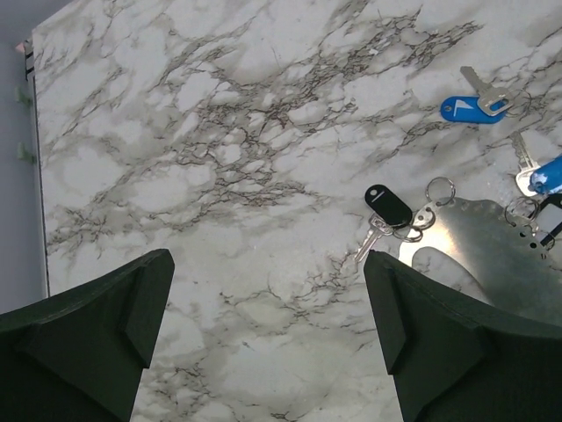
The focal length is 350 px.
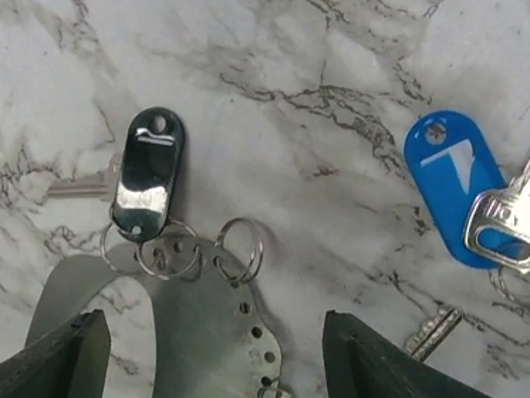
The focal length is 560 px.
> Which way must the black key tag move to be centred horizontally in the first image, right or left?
left
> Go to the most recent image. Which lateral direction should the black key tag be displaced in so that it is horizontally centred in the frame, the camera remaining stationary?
right
